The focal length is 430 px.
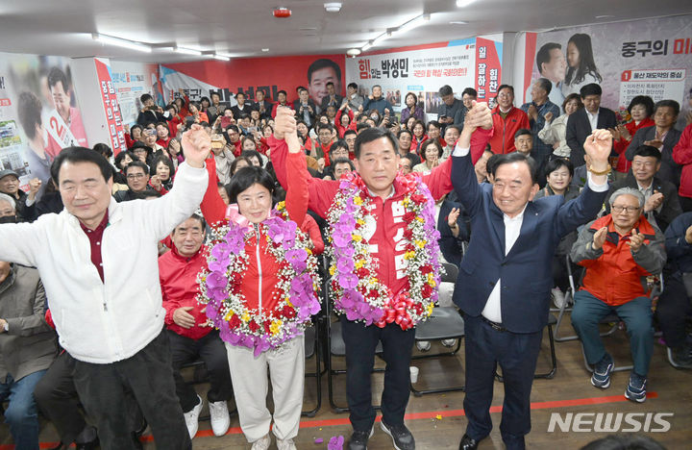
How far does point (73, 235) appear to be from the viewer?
201 cm

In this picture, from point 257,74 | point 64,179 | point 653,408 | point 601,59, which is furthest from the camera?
point 257,74

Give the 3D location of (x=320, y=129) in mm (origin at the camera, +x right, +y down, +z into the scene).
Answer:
(-442, -1661, 7457)

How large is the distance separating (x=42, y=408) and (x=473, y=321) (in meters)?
2.82

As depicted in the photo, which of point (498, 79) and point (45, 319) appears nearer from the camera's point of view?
point (45, 319)

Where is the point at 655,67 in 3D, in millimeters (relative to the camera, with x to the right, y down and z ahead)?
(4843, -2455, 6707)

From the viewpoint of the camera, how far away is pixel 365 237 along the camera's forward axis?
2.52 meters

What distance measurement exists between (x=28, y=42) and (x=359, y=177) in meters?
6.64

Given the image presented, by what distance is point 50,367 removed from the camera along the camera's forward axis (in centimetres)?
291

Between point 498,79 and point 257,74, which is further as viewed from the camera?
point 257,74

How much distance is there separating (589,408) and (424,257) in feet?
6.27

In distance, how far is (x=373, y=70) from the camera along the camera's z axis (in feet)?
49.0

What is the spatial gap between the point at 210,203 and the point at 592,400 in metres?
3.15

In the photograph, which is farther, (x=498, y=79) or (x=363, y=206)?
(x=498, y=79)

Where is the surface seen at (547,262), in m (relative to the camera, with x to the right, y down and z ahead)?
(1.15, 0.21, 2.46)

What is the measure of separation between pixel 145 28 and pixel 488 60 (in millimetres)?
7000

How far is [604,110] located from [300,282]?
598cm

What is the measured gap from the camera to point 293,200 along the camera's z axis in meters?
2.50

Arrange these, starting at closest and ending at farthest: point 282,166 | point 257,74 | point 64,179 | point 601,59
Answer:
point 64,179 → point 282,166 → point 601,59 → point 257,74

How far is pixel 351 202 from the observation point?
251 centimetres

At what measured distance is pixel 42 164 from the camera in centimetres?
794

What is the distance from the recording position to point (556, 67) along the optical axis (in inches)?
320

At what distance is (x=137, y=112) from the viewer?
43.5 ft
